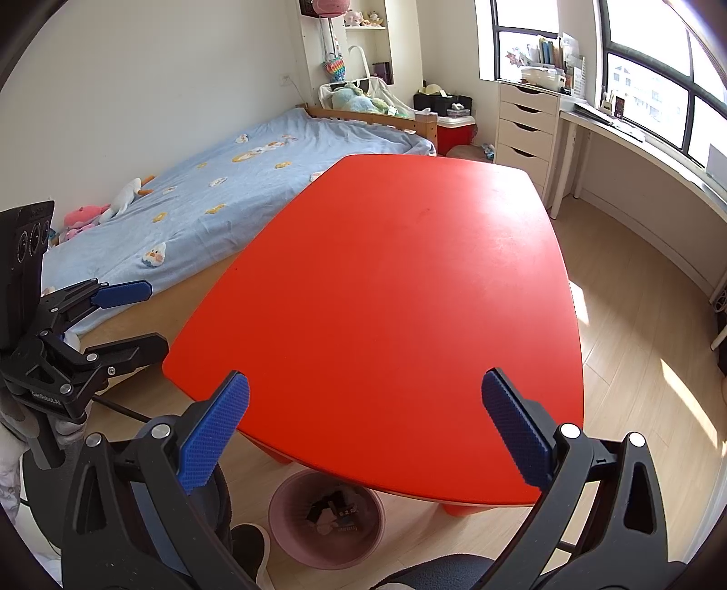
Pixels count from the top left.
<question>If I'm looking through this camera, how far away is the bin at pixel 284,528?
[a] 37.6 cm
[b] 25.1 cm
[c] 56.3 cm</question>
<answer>[a]</answer>
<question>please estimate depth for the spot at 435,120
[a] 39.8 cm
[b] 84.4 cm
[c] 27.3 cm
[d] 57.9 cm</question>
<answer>[b]</answer>
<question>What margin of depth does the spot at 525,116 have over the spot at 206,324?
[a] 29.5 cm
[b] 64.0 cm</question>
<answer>[b]</answer>
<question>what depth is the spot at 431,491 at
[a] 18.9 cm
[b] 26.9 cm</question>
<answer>[a]</answer>
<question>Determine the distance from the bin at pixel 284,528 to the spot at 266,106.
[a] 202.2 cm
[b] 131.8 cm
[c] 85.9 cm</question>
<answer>[a]</answer>
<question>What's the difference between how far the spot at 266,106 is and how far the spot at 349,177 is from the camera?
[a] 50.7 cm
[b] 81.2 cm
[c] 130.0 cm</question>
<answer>[b]</answer>
